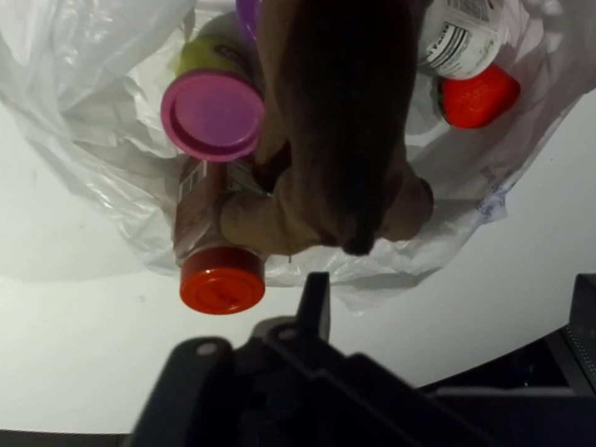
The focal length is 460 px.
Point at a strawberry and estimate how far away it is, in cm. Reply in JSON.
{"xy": [480, 96], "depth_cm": 26.9}
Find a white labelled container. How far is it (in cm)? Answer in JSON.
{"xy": [465, 41], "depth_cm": 22.8}
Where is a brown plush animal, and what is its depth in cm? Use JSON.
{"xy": [347, 124], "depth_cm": 12.9}
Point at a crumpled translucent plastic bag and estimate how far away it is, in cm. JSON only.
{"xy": [104, 69], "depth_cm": 20.4}
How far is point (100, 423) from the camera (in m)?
0.556
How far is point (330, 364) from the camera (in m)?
0.097
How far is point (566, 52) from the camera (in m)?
0.238
